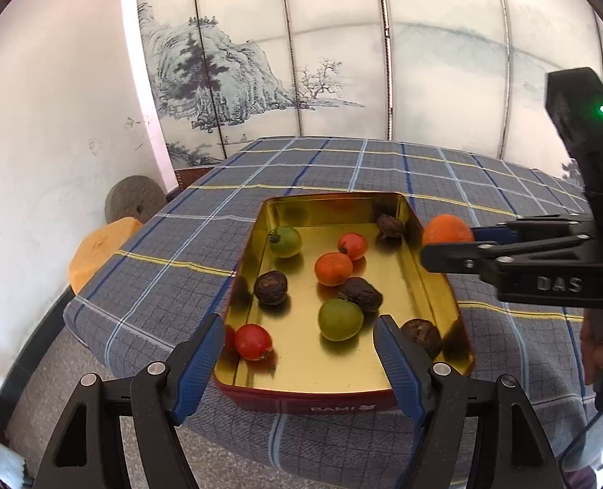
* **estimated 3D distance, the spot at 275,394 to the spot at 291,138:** 72.1 centimeters
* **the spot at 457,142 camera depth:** 81.4 centimeters
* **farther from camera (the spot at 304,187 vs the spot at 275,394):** the spot at 304,187
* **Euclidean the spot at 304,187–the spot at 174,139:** 145.3 centimeters
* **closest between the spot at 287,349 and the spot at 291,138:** the spot at 287,349
